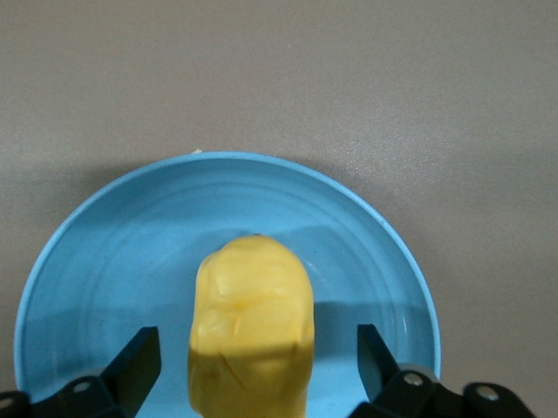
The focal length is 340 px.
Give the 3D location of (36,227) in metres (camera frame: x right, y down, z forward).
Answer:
(-0.130, 0.009, 0.177)

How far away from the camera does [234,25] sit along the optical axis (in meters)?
0.167

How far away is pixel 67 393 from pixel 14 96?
151 millimetres

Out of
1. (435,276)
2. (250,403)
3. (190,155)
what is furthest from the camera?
(435,276)

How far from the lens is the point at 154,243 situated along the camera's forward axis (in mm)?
171

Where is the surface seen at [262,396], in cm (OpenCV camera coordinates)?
(-0.7, 6.9, 12.5)

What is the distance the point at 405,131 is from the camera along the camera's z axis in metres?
0.173

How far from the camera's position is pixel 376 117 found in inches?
6.78

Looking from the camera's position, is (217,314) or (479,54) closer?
(217,314)

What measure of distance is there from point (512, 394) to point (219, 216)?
13.1cm

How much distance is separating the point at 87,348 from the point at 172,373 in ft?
0.148

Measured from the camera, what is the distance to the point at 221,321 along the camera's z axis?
12.5 centimetres

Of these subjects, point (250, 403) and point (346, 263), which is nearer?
point (250, 403)

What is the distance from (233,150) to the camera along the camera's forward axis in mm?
174

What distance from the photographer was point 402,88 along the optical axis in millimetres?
171

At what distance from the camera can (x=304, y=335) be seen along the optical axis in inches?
5.05

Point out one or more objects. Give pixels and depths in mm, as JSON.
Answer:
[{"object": "potato", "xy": [254, 323], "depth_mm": 125}]

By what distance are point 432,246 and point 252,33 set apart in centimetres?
14.4
